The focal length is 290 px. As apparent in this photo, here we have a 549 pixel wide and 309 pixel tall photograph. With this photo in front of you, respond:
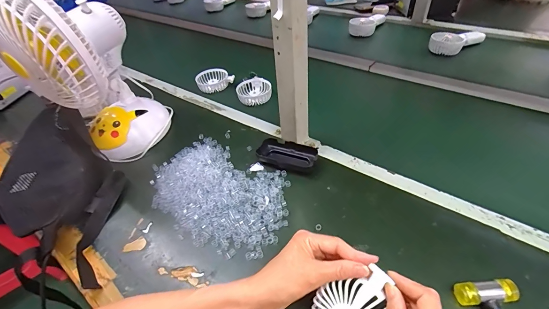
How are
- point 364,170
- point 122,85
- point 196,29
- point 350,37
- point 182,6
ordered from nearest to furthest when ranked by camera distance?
1. point 364,170
2. point 122,85
3. point 350,37
4. point 196,29
5. point 182,6

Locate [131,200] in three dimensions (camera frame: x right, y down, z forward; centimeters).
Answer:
(-25.1, 8.0, 51.0)

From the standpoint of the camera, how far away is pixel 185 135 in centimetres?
62.9

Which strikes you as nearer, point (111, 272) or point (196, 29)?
point (111, 272)

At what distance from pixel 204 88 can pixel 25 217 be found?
481 mm

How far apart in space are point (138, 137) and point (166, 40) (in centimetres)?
73.6

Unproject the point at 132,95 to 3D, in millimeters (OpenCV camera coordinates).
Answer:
(-299, -124, 613)

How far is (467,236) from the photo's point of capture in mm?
405

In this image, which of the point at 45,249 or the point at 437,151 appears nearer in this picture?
the point at 45,249

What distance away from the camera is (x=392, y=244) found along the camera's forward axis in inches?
16.19

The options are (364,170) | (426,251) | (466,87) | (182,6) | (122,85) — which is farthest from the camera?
(182,6)

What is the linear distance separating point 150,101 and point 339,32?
0.764 meters

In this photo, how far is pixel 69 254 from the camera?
45.4cm

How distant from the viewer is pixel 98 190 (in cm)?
50.9

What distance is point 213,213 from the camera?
0.470 metres

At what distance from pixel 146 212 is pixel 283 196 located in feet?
0.760

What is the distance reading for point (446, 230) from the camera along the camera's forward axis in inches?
16.35

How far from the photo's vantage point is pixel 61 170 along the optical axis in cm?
51.4

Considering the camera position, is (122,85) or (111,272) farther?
(122,85)

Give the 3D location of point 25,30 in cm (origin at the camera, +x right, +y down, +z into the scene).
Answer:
(-34.3, -17.1, 40.1)

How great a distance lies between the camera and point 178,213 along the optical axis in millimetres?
479

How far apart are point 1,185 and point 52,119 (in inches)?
6.11

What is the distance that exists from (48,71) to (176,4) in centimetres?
124.4
